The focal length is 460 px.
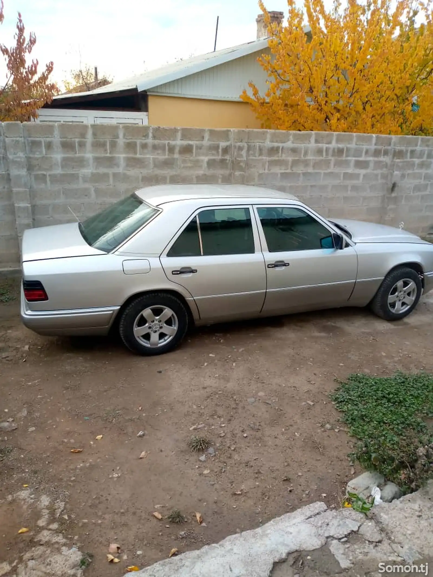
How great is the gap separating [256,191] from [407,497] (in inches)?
133

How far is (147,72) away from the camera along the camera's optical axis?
49.1 feet

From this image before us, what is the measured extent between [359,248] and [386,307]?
0.88 meters

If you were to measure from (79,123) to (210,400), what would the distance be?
4.28m

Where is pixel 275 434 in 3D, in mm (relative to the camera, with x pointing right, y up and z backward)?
(455, -1121, -3490)

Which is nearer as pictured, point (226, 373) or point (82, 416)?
point (82, 416)

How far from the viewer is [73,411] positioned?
3.70m

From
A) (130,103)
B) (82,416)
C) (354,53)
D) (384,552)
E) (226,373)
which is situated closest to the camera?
(384,552)

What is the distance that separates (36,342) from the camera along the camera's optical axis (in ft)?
15.8

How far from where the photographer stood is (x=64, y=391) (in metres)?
3.96

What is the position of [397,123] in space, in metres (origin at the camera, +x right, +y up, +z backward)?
(3.93, 3.58, -9.88)

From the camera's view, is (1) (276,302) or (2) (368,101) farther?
(2) (368,101)

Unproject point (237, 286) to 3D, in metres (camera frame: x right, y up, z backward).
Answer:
(0.21, 0.02, -4.66)

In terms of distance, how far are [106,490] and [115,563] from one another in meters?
0.55

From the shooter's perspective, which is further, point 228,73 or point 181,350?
point 228,73

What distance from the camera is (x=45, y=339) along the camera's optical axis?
16.0 feet

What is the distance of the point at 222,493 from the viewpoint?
115 inches

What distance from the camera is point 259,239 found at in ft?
15.7

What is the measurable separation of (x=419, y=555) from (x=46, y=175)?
5.88m

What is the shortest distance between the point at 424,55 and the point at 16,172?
345 inches

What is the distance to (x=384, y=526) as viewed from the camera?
2648mm

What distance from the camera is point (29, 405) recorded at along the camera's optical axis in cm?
374

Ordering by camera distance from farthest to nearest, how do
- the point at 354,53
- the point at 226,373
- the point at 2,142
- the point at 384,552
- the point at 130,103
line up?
the point at 130,103, the point at 354,53, the point at 2,142, the point at 226,373, the point at 384,552
